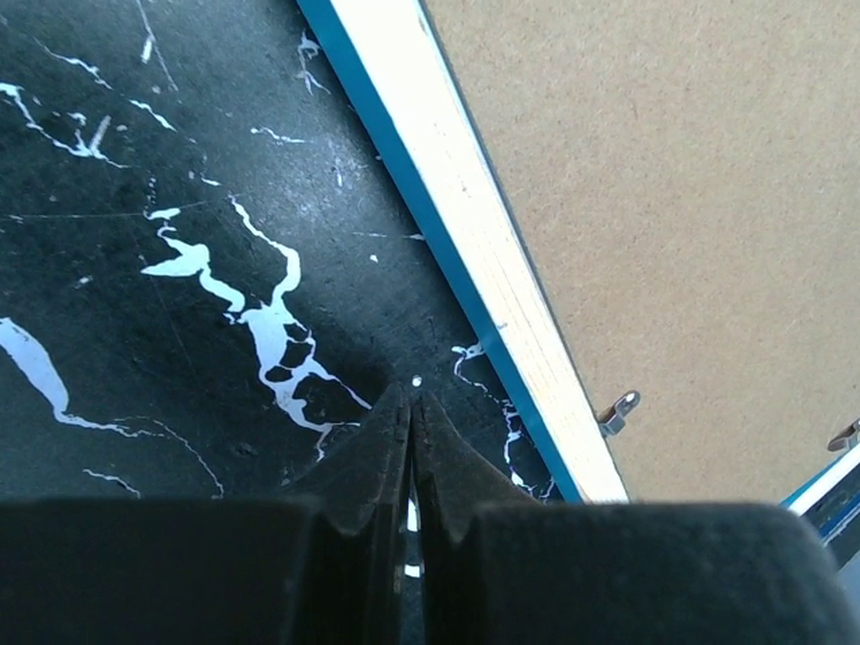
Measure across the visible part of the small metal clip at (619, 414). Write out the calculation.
Real span ≈ 1.8 cm
Opposite edges: (603, 435), (637, 392)
Span in the image = √((637 − 603)² + (435 − 392)²) = 55 px
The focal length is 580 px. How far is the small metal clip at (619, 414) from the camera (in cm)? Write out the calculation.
Depth = focal length × real span ÷ span in the image = 580 × 1.8 ÷ 55 = 19.0 cm
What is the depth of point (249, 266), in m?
0.130
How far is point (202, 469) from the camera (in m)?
0.144
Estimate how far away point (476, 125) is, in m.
0.129
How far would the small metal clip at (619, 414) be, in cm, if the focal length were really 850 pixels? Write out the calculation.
Depth = focal length × real span ÷ span in the image = 850 × 1.8 ÷ 55 = 27.8 cm
